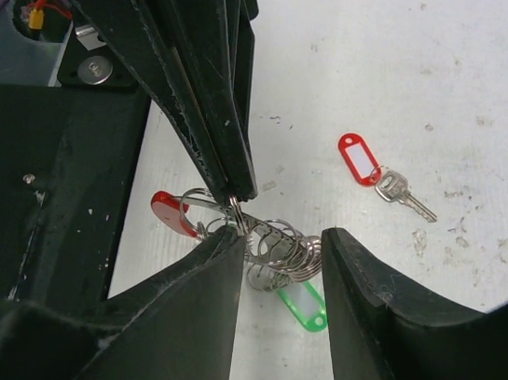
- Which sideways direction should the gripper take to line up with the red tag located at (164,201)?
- Left.
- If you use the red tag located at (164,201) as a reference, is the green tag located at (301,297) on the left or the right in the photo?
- Right.
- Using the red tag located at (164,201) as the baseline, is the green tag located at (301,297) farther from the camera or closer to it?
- Farther.
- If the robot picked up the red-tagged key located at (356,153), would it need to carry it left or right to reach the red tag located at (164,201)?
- Left.
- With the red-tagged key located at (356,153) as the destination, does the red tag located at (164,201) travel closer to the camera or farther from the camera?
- Farther.
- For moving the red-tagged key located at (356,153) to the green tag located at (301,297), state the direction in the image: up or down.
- Down.
